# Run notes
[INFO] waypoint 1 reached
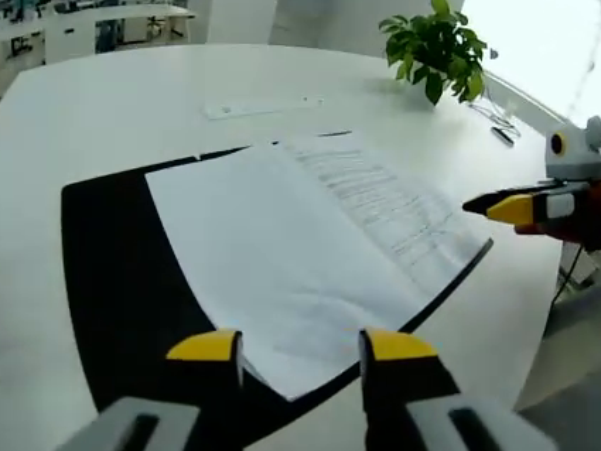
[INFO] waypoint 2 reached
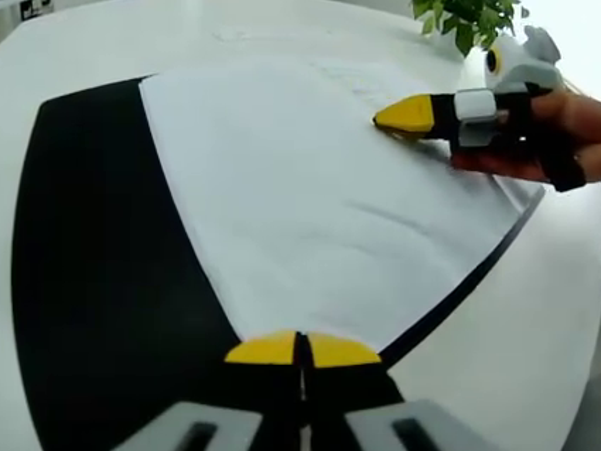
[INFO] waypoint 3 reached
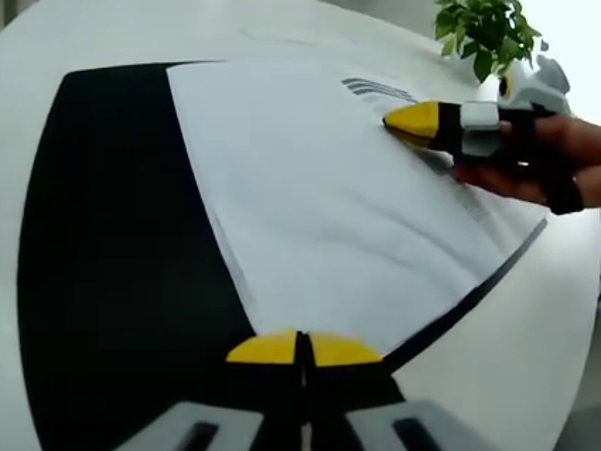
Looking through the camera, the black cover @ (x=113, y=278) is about 118 millimetres away.
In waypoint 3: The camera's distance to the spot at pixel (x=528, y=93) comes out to 184 millimetres.
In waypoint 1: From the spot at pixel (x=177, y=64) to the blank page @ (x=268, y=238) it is 640 millimetres.
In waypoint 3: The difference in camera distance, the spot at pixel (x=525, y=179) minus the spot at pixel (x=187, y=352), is 84 millimetres.
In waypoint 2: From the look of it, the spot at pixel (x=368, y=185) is 197 millimetres from the camera.
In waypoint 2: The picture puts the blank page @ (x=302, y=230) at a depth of 164 millimetres.
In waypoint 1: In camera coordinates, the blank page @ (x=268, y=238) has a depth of 295 millimetres.
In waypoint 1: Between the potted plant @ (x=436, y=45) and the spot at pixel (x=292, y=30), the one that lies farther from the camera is the spot at pixel (x=292, y=30).
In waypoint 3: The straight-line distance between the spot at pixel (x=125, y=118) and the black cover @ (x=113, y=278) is 134 millimetres.
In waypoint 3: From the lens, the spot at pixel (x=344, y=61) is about 410 millimetres away.
